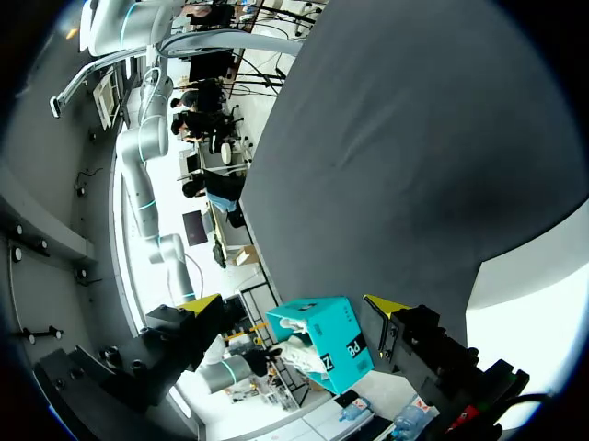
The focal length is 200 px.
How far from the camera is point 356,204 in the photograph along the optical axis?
0.424 m

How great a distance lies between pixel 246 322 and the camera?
259.8cm

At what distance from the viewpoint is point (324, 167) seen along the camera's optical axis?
19.02 inches

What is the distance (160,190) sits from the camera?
10.268 ft

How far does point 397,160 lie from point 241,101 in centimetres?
332.8

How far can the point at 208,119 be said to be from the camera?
107.30 inches

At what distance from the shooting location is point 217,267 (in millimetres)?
3153

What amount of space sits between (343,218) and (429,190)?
23.3 cm

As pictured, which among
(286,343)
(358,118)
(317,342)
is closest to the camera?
(358,118)

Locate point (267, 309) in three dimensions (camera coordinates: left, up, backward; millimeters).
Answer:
(458, -1517, -3266)

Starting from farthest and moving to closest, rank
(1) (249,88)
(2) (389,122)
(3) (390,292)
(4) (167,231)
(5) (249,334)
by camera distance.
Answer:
(4) (167,231)
(5) (249,334)
(1) (249,88)
(3) (390,292)
(2) (389,122)

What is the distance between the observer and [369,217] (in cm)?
40.1

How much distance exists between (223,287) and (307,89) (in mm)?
3251

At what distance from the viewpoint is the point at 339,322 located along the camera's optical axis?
1.606ft

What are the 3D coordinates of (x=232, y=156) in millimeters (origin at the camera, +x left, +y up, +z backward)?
(1130, 1288, -3364)

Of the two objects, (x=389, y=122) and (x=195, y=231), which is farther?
(x=195, y=231)

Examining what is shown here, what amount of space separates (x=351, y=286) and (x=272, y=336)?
10.650 feet

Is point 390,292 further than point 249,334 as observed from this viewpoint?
No

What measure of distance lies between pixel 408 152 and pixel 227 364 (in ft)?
2.451

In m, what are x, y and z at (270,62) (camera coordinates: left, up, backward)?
(0.278, 2.013, -1.752)

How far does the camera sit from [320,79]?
1.273ft

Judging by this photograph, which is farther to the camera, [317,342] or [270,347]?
[270,347]

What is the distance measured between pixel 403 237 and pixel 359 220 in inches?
4.67
